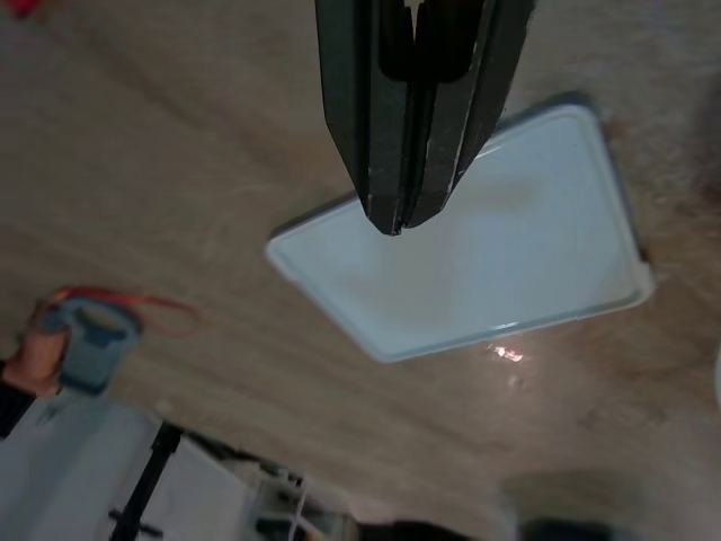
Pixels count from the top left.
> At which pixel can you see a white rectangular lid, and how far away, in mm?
column 473, row 248, 259 millimeters
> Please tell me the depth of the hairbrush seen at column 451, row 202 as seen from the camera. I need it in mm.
I can't tell, because I don't see any hairbrush.
